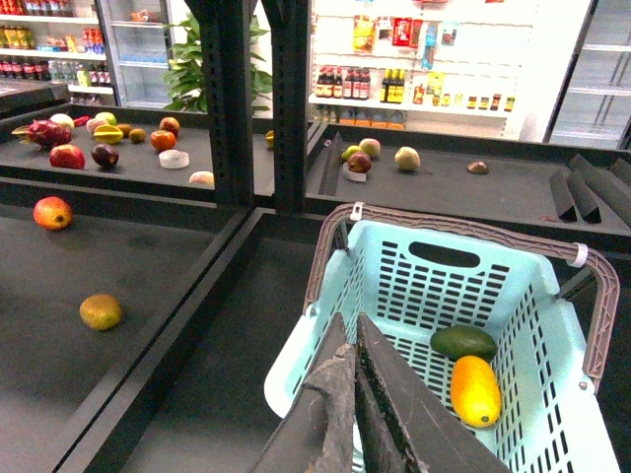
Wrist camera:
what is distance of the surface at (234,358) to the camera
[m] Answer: approx. 0.633m
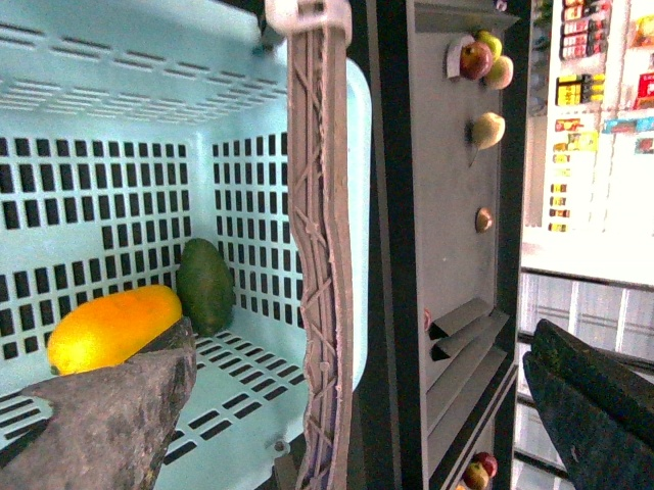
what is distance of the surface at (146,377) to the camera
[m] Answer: approx. 0.079m
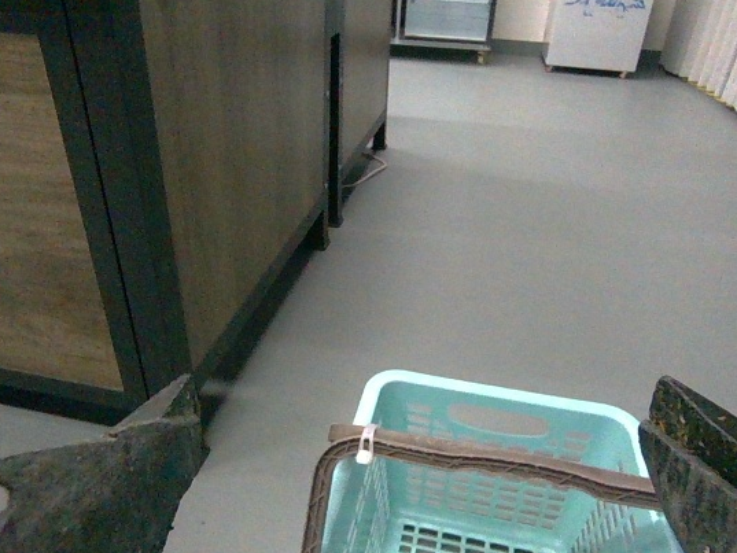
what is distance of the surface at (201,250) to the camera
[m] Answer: approx. 0.668m
